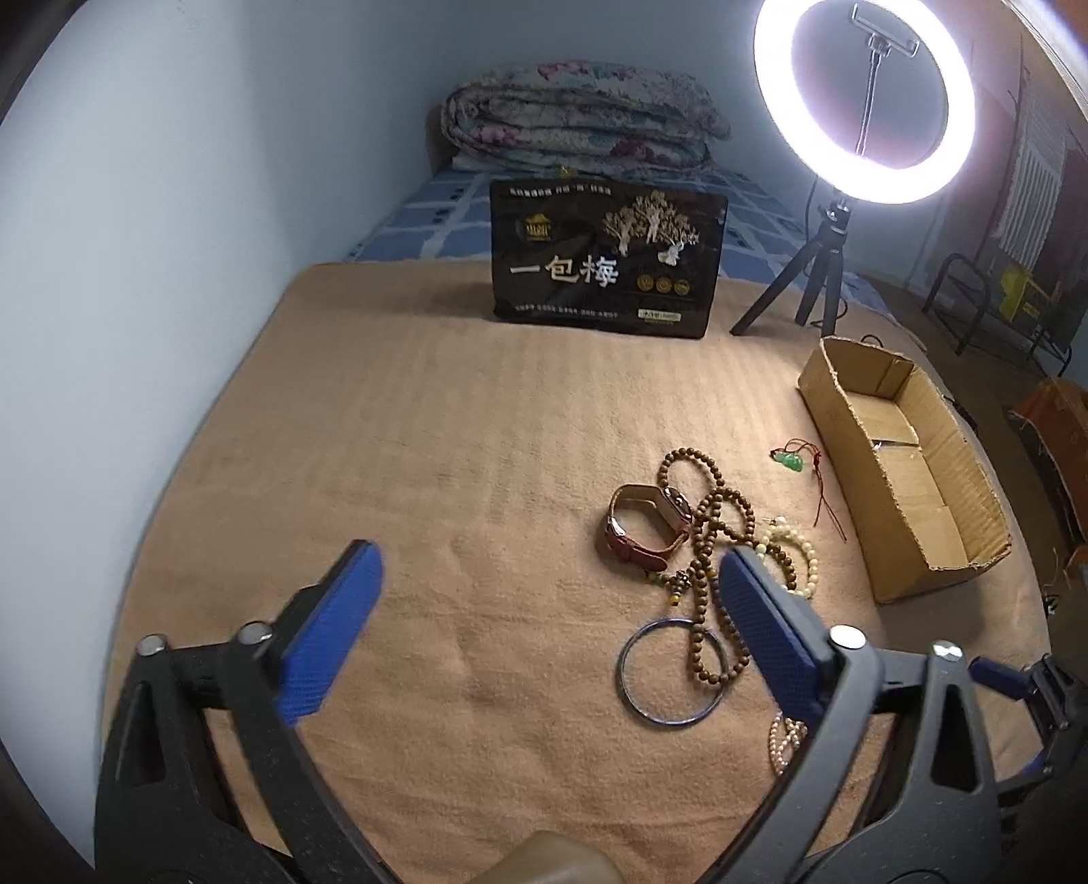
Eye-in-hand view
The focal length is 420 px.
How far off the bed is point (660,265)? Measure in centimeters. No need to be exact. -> 7
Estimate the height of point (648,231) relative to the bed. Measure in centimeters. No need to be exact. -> 11
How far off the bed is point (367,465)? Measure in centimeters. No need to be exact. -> 0
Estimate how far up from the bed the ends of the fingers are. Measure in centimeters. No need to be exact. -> 14
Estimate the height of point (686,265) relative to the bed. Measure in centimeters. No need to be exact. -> 8
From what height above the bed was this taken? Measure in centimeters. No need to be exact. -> 26
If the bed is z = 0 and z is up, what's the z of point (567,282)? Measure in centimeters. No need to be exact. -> 4
